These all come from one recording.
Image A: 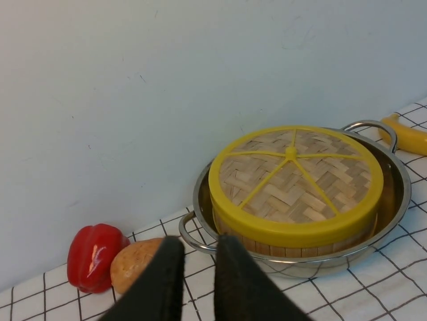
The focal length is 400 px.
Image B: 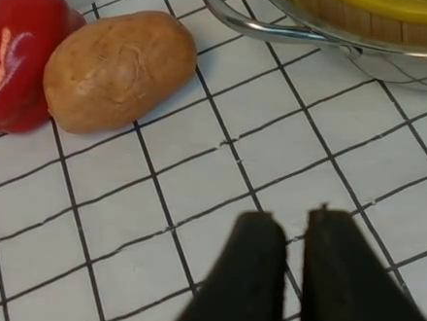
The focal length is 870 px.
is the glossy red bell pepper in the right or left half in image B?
left
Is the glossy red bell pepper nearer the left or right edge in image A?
left
